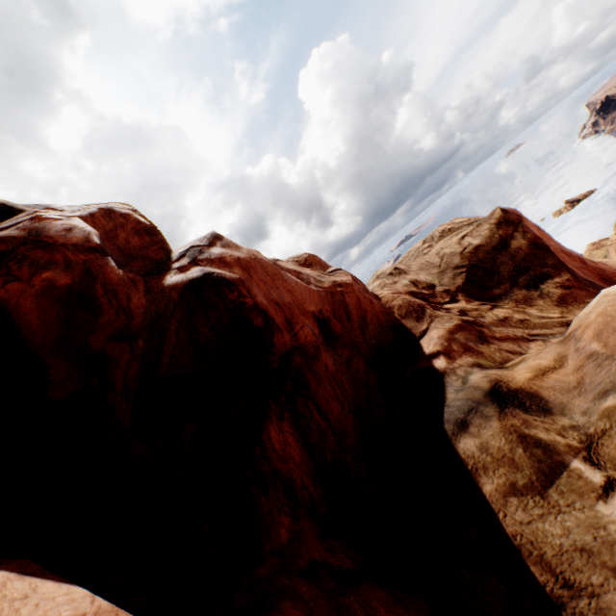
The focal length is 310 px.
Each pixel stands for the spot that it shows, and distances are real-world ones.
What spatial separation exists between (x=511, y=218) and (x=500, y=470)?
36.4ft

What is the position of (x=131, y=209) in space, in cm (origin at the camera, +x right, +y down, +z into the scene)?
(-487, -272, 850)

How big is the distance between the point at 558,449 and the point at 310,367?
13.7 feet

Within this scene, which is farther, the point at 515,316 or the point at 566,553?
the point at 515,316

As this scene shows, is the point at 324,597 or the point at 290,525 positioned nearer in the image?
the point at 324,597

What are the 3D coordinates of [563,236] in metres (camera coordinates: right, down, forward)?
(60.46, -16.97, 72.88)

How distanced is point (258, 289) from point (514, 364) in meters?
5.86

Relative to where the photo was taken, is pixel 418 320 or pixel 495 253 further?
pixel 495 253

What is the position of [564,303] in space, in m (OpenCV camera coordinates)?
(7.90, -0.13, 9.48)

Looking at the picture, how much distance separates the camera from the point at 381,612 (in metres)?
3.40

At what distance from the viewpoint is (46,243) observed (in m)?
4.70

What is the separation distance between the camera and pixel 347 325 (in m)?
8.84

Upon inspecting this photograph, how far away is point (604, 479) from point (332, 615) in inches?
149

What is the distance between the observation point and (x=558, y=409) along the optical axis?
502cm

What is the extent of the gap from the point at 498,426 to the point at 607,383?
167cm

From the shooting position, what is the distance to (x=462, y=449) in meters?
5.29

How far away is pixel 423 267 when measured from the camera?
14.4 metres

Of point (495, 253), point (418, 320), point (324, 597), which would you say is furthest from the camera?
point (495, 253)

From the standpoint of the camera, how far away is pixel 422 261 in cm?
1517

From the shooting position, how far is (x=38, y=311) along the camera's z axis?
3.98 m

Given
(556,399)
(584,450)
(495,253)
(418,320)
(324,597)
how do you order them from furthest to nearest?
(495,253)
(418,320)
(556,399)
(584,450)
(324,597)

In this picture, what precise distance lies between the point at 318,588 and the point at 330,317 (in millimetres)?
5862

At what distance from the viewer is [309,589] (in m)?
3.24
